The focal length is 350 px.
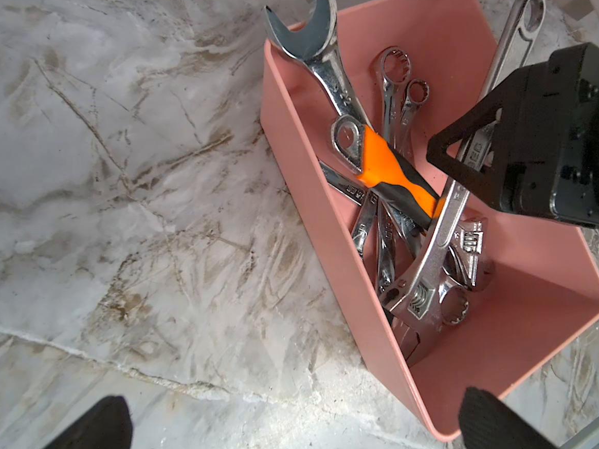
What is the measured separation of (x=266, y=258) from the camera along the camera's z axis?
0.256m

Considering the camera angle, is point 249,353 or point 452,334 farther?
point 452,334

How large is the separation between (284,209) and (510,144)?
152mm

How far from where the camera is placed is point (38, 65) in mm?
226

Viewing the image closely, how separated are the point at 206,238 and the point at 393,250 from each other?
0.456 ft

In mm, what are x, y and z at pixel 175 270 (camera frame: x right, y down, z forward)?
(-85, 29, 238)

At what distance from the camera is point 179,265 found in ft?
0.784

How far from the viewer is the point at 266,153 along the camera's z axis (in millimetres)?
263

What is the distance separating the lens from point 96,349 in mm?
221

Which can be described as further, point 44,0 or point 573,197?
point 44,0

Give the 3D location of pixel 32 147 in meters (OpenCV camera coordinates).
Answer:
(-0.173, -0.047, 0.221)

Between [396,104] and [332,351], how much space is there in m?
0.185

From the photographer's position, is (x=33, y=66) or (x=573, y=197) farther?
(x=33, y=66)

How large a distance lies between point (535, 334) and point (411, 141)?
0.156 m

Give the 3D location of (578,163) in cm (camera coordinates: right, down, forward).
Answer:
(11.5, -2.4, 14.3)

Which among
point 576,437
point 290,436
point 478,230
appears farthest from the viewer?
point 576,437

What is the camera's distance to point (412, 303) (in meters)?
0.239

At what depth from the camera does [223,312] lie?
0.244 m

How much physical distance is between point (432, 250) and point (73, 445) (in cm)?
20.5

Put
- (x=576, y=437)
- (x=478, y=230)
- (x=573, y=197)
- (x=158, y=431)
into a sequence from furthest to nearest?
(x=576, y=437)
(x=478, y=230)
(x=158, y=431)
(x=573, y=197)

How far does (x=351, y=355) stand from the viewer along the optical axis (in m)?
0.266

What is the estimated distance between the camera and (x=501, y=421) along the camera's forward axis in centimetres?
8.0

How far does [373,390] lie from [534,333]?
0.118 m
